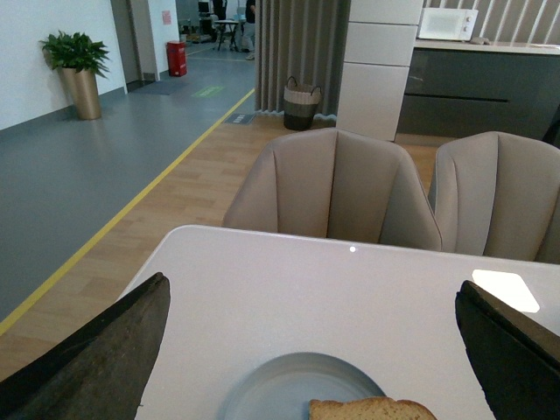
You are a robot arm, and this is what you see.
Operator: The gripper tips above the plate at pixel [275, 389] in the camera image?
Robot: yes
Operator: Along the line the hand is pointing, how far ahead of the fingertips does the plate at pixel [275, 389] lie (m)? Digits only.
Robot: 0.189
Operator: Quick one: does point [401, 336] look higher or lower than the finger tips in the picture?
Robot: lower
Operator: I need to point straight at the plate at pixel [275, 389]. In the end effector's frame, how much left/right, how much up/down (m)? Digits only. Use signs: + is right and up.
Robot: [-0.014, -0.337]
